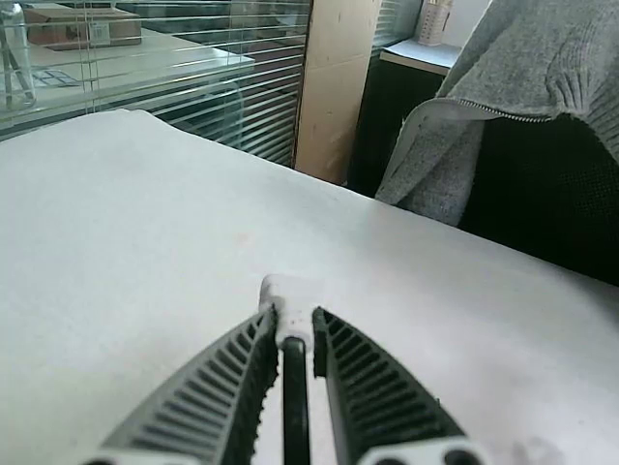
From the viewpoint of this photo, the point at x=611, y=402 is 10.1 inches away.
Comparing the point at x=403, y=352 and the point at x=51, y=158, the more distant object is the point at x=51, y=158.
The scene depth at the point at x=309, y=233 is 12.6 inches.
The point at x=526, y=50 lies at roughly 12.1 inches from the camera.
